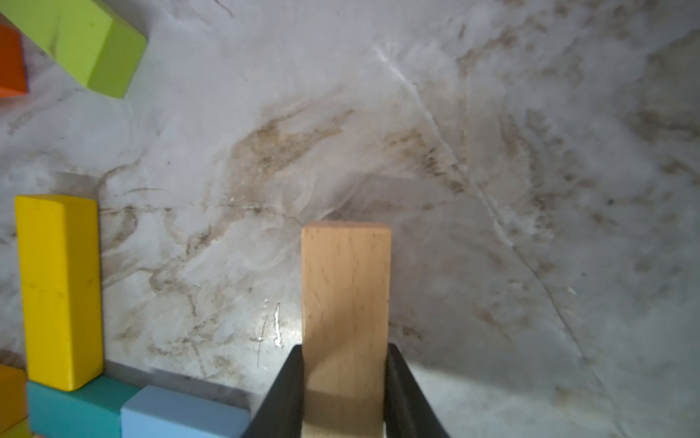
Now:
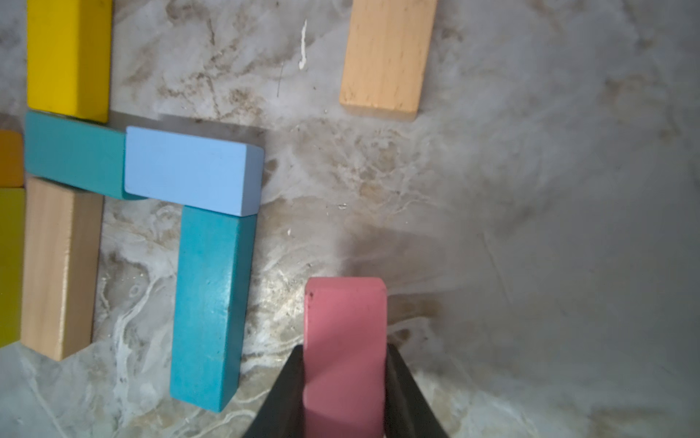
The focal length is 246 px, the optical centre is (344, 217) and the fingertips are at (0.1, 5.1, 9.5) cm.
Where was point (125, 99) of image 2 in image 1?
[118, 351]
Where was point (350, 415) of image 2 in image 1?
out of view
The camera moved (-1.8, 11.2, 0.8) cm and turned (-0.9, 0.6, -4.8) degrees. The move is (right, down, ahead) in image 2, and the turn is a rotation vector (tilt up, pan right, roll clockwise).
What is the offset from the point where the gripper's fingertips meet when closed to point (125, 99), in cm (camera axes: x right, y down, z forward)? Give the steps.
Same point in image 1: (118, 351)
Lens distortion: small
Corrected for the turn = (118, 351) rotated by (0.9, -0.6, 4.8) degrees = (105, 328)
Shift in y = 328 - 99 = 229 px
Pixels from centre = 328 - 217 = 111 px
Depth = (focal length * move down - pixels from centre * move ahead) / shift = (246 * 11.2 - 111 * 0.8) / 229 = (2755.2 - 88.8) / 229 = 2666.4 / 229 = 11.6 cm
Right of the camera ≈ -10.4 cm
Down from the camera ≈ -5.3 cm
Offset = (right, down, depth) - fingertips = (-10.4, -5.3, 11.6) - (0.1, 5.1, 9.5) = (-10.5, -10.4, 2.1) cm
Would closing now pinch that exact spot? no
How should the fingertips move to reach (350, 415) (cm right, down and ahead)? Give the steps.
Same point in image 1: out of view, so can't triangulate
Estimated depth ≈ 8.2 cm
Right of the camera ≈ 0.2 cm
Down from the camera ≈ 6.1 cm
Offset = (right, down, depth) - fingertips = (0.2, 6.1, 8.2) - (0.1, 5.1, 9.5) = (0.1, 1.0, -1.3) cm
Would closing now pinch that exact spot? yes
